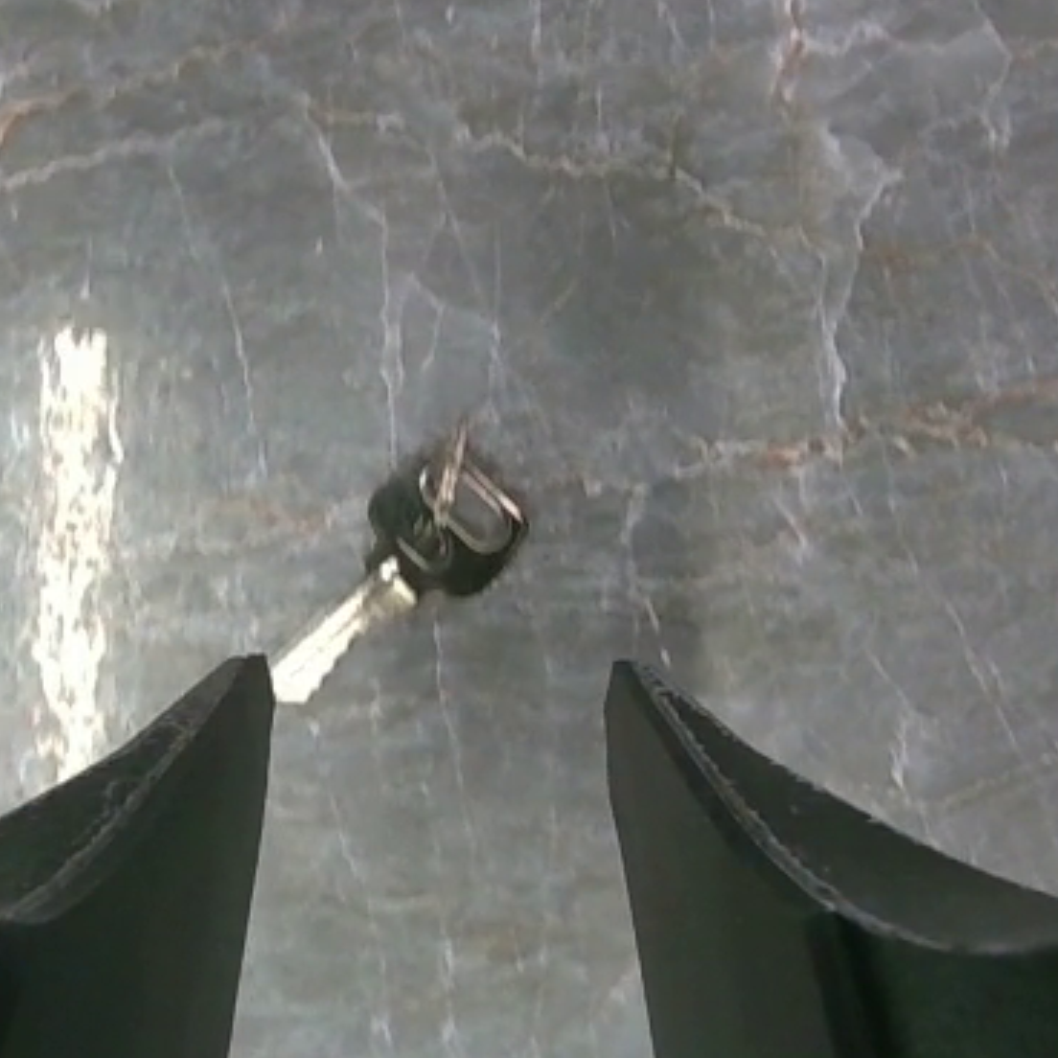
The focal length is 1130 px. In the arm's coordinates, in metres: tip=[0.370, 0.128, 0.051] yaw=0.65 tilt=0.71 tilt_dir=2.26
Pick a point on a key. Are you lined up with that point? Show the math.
Key: at (447, 521)
Spot straight below the gripper: (446, 618)
Error right in the picture ≈ 0.000 m
Error up in the picture ≈ 0.016 m
Picture right, in the arm's axes = (cos(yaw), sin(yaw)) = (cos(0.65), sin(0.65)) = (0.796, 0.605)
Picture up, in the arm's axes = (-sin(yaw), cos(yaw)) = (-0.605, 0.796)
Move = error right × picture right + error up × picture up = 0.000 × (0.796, 0.605) + 0.016 × (-0.605, 0.796) = (-0.010, 0.013) m
Goal = tip + move = (0.370, 0.128) + (-0.010, 0.013) = (0.360, 0.141) m
Length of the move = √((-0.010)² + 0.013²) = 0.016 m
Lined up (within 0.02 m)? 0.016 < 0.02, so yes
